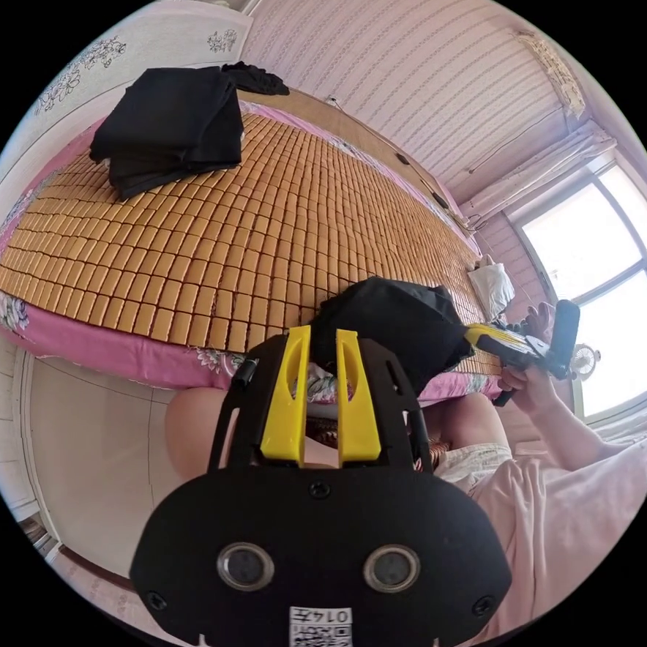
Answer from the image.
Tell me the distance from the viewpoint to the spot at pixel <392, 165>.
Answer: 92.7 cm
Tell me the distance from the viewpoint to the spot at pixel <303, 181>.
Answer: 43.5 cm
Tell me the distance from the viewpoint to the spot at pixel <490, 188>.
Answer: 138.9 cm
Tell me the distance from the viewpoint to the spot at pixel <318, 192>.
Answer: 44.7 cm
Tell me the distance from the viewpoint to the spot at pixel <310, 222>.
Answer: 38.5 cm
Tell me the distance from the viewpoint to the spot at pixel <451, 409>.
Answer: 53.5 cm
